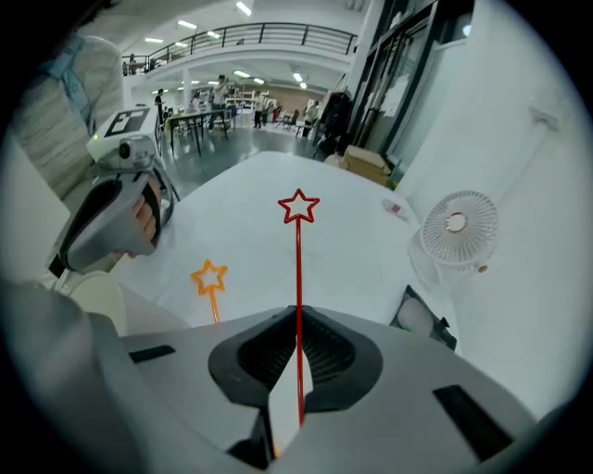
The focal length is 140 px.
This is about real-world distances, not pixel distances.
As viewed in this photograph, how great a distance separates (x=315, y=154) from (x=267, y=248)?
3.23 metres

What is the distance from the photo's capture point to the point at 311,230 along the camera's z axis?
237 millimetres

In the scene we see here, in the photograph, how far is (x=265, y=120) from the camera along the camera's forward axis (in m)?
3.87

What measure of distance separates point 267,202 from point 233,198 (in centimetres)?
6.6

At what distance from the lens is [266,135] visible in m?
3.34

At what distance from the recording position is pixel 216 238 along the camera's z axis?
0.598 feet

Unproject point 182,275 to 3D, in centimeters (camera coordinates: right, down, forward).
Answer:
(-14.0, 4.5, 13.7)

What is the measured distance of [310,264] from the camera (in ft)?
0.63

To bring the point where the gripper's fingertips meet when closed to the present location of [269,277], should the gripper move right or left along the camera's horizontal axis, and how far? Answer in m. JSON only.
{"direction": "left", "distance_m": 0.030}

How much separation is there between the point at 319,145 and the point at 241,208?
11.046 feet

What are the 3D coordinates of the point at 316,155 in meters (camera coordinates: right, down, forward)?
(0.375, -1.820, 2.809)

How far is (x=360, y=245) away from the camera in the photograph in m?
0.24

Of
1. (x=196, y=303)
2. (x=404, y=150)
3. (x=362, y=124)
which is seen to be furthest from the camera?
(x=362, y=124)

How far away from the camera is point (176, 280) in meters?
0.13

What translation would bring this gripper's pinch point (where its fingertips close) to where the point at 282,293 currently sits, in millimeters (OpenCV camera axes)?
(-13, 12, 50)

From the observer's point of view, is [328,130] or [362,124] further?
[328,130]

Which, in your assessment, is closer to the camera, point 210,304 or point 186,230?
point 210,304

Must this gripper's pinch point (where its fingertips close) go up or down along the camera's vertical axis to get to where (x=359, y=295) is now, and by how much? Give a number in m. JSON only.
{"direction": "down", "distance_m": 0.026}

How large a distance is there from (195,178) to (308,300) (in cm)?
220.1

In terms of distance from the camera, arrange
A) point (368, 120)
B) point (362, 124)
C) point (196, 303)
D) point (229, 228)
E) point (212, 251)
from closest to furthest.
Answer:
point (196, 303), point (212, 251), point (229, 228), point (368, 120), point (362, 124)

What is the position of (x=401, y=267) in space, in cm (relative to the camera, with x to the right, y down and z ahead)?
(19.1, 5.5, 22.6)

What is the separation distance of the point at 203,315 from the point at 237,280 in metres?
0.05

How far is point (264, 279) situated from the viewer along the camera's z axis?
163 millimetres

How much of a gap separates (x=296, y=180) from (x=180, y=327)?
1.172ft

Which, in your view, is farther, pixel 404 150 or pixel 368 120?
pixel 368 120

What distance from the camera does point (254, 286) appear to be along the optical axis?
15.5 centimetres

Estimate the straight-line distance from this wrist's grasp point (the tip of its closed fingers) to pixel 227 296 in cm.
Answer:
8.0
